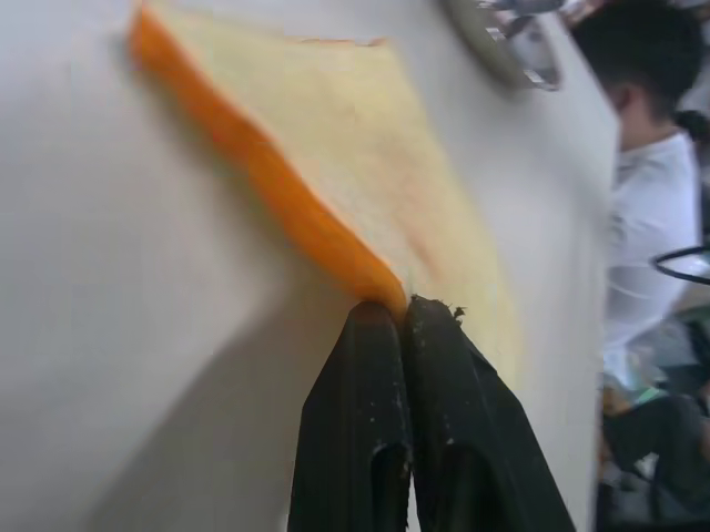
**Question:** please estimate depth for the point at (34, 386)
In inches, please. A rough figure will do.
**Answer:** The point at (34, 386) is at a depth of 3 in.

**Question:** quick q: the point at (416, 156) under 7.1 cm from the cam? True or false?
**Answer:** False

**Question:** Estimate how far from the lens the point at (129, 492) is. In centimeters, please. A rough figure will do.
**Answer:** Looking through the camera, the point at (129, 492) is about 8 cm away.

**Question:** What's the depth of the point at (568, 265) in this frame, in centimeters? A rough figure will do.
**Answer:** In this image, the depth of the point at (568, 265) is roughly 27 cm.

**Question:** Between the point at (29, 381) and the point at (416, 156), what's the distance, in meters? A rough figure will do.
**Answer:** Going straight from the point at (29, 381) to the point at (416, 156) covers 0.13 m.

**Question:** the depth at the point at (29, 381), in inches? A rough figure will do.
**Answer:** The point at (29, 381) sits 3 in from the camera.

